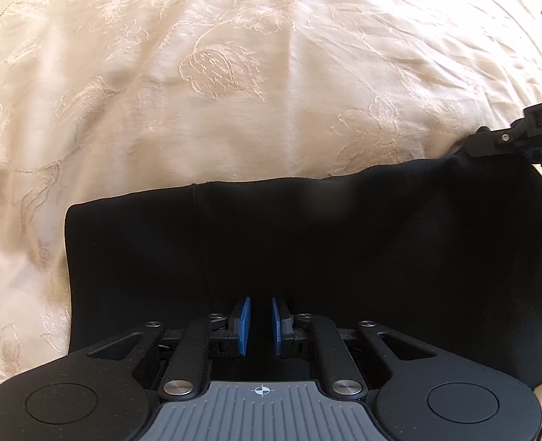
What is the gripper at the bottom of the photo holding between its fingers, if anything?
Nothing, its fingers are open.

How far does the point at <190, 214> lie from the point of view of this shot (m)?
0.138

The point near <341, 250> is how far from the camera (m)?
0.142

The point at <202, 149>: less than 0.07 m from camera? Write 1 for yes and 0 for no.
0

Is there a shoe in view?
No, there isn't.

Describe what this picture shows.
A black piece of cloth, possibly a garment, is spread out on a cream patterned fabric surface, with an open gripper with two blue fingertips at the bottom and part of another gripper at the right edge.

